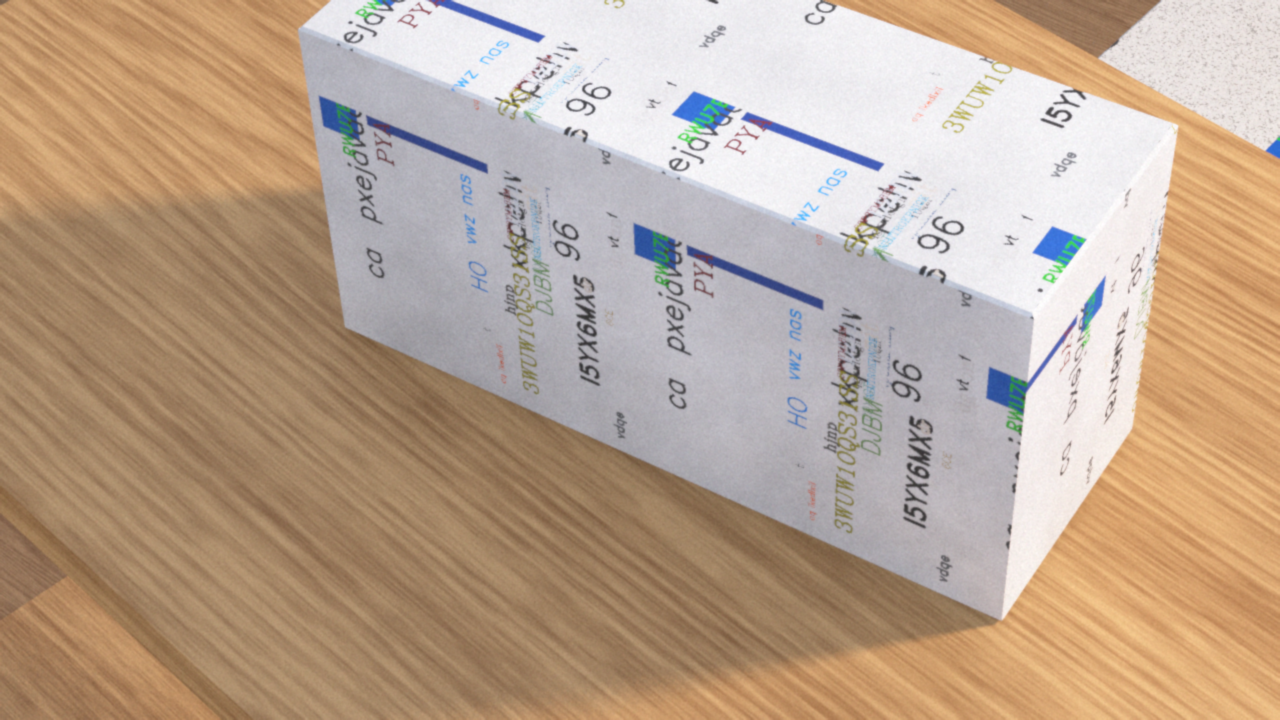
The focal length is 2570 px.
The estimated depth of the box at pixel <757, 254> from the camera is 52.3cm.
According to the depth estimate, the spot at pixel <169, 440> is 60.2cm from the camera.
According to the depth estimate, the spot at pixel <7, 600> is 218.2cm from the camera.
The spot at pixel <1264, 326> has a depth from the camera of 61.7cm.
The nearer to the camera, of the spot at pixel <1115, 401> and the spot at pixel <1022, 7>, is the spot at pixel <1115, 401>.
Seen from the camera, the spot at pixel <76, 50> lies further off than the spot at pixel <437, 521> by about 12.5cm.
